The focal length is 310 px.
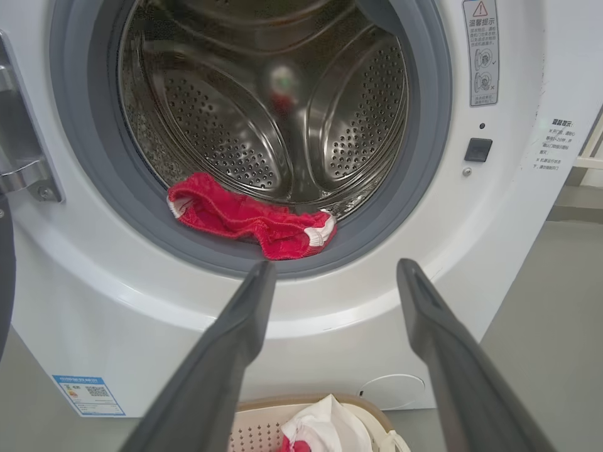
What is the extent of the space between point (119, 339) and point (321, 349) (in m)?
0.245

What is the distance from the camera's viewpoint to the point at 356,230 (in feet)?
1.102

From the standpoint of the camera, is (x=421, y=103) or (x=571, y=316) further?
(x=571, y=316)

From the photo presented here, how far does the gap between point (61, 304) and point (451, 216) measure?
17.05 inches

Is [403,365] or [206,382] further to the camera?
[403,365]

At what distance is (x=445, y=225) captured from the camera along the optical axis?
1.039 ft

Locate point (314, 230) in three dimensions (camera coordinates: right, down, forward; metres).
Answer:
(0.015, 0.006, 0.344)

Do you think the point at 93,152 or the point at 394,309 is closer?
the point at 93,152

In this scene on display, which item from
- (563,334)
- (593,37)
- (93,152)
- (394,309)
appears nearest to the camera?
(593,37)

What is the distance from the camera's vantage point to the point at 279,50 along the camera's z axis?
0.550 m

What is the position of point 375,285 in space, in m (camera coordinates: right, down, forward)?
(0.089, 0.072, 0.358)

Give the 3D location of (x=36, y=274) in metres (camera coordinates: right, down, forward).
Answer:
(-0.269, 0.050, 0.330)

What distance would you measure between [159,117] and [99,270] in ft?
1.256

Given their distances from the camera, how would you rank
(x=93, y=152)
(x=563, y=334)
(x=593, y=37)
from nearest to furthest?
(x=593, y=37), (x=93, y=152), (x=563, y=334)

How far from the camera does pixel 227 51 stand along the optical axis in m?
0.556

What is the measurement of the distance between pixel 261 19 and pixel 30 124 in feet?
1.279

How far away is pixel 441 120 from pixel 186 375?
0.909 feet

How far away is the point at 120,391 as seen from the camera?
0.437 metres

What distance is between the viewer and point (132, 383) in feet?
1.403

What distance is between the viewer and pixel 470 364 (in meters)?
0.060

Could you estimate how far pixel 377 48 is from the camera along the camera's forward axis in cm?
53.9

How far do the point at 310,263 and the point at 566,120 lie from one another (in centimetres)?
28.0

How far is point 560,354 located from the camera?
60.6 cm
